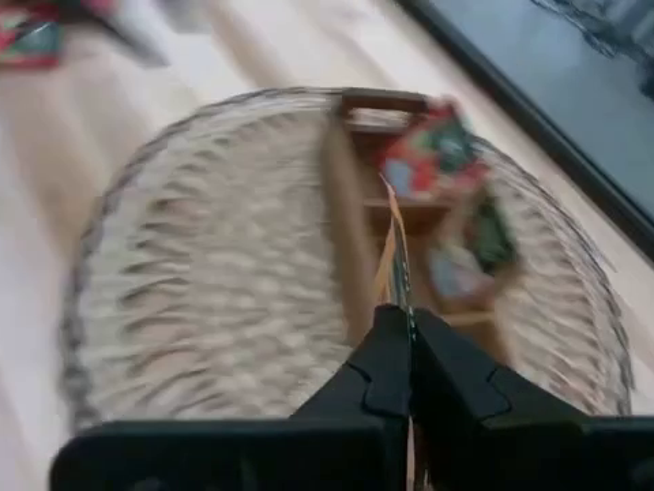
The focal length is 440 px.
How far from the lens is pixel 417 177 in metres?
0.296

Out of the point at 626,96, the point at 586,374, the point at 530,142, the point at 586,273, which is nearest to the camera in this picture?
the point at 586,374

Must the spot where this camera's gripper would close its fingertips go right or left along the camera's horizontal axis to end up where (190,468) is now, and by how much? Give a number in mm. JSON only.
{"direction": "left", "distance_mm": 31}

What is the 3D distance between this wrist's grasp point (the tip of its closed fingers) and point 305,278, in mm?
179

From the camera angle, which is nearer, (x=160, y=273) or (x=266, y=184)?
(x=160, y=273)

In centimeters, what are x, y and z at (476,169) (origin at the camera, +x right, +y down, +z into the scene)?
(9.3, -4.7, 26.7)

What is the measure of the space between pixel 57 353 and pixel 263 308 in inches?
4.19

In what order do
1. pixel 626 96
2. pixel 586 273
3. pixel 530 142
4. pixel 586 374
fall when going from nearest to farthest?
pixel 586 374 < pixel 586 273 < pixel 530 142 < pixel 626 96

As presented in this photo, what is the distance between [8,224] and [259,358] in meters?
0.165

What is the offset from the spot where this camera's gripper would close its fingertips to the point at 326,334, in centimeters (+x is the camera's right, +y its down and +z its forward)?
(-2.0, 3.4, 15.9)

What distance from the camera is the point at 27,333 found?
241 mm

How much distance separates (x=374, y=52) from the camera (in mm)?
440

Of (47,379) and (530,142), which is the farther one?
(530,142)

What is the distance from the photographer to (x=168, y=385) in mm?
236

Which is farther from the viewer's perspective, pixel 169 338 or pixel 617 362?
pixel 617 362

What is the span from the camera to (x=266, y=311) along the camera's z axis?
26.7cm

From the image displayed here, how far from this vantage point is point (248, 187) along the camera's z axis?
31.4 centimetres

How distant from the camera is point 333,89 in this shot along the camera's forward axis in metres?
0.389

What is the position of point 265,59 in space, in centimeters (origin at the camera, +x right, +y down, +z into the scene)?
(-5.4, -16.5, 39.8)

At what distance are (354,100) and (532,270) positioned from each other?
18.4 cm

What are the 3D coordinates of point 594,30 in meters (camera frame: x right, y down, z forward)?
(1.580, -1.268, 2.469)

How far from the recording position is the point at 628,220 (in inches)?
14.72

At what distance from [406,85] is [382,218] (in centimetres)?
21.3

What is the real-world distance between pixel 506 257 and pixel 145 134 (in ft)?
0.847

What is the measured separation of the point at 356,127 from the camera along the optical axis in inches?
12.09

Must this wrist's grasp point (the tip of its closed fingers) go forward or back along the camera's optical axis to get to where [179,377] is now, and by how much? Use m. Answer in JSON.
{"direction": "forward", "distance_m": 0.131}

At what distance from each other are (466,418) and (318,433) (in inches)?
1.37
